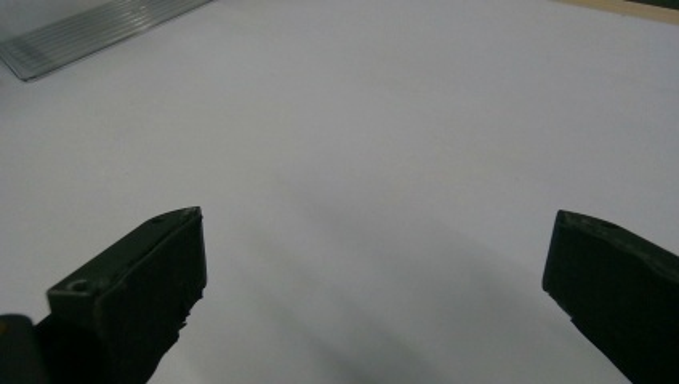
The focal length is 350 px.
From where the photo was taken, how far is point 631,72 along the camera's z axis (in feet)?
0.808

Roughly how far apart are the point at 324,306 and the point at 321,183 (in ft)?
0.232

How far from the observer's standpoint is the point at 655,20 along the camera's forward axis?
0.293 metres

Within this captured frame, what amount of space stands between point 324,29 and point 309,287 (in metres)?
0.248

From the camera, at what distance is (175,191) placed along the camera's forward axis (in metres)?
0.198

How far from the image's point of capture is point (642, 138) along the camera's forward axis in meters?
0.204

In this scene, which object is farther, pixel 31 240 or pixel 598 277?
pixel 31 240

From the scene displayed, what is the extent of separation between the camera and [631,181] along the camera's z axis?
184 mm

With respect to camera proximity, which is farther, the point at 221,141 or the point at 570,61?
the point at 570,61

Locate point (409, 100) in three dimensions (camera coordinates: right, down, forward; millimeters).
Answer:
(48, -63, 241)

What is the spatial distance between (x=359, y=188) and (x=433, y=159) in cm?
4.8

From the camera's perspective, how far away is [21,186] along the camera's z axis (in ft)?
0.683

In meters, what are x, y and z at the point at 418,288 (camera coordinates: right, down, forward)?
(0.035, 0.043, 0.153)

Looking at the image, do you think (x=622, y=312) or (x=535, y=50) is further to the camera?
(x=535, y=50)

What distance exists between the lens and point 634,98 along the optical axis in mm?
228

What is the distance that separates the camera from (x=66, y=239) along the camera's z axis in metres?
0.181

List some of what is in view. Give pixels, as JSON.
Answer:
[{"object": "clear rack", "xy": [79, 31]}]

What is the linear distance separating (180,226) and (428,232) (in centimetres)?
12.3
